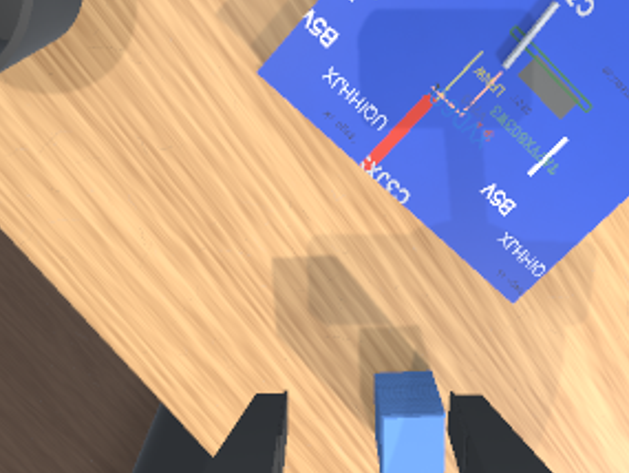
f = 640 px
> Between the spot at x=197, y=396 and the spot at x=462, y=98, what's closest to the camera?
The spot at x=462, y=98.
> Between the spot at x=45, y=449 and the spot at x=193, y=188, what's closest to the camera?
The spot at x=193, y=188.
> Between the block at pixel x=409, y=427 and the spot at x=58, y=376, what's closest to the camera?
The block at pixel x=409, y=427.
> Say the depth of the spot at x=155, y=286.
32.1 centimeters.
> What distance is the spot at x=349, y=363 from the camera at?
33.6 centimeters.
